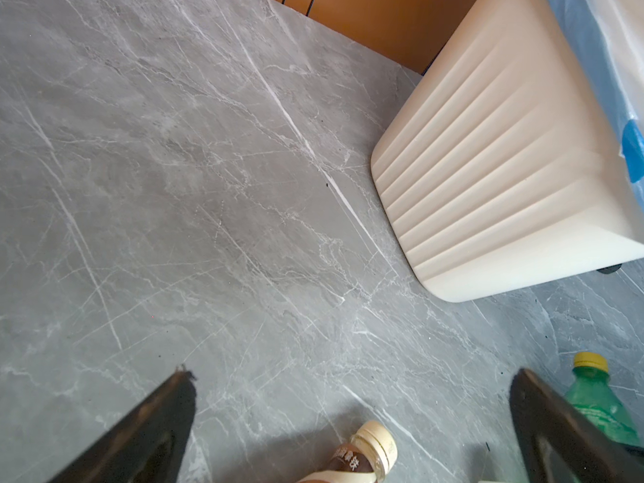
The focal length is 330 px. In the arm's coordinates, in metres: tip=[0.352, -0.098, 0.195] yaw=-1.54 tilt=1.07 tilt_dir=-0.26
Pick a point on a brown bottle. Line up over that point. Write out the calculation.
Brown bottle: pixel (361, 462)
Where the gripper would land: (230, 405)
Gap right in the image: about 0.084 m
Gap up in the image: about -0.033 m
Image right, in the arm's axes = (cos(yaw), sin(yaw)) = (cos(-1.54), sin(-1.54)) = (0.031, -1.000)
Image up, in the arm's axes = (-sin(yaw), cos(yaw)) = (1.000, 0.031)
Move = gap right * image right + gap up * image up = 0.084 * (0.031, -1.000) + (-0.033) * (1.000, 0.031) = (-0.030, -0.085) m
Target = tip + move = (0.352, -0.098) + (-0.030, -0.085) = (0.322, -0.183) m
Length of the move = sqrt((-0.030)^2 + (-0.085)^2) = 0.090 m
Lined up before the move (within 0.02 m)? 0.090 >= 0.02, so no
